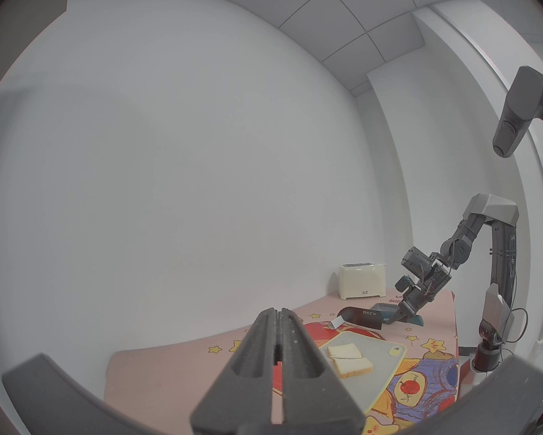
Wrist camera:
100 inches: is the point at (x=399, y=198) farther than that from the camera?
no

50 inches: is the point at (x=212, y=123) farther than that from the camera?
no

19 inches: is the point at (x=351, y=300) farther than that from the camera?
yes

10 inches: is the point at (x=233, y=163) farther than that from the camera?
yes

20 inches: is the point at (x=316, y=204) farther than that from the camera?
yes

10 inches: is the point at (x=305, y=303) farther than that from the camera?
yes

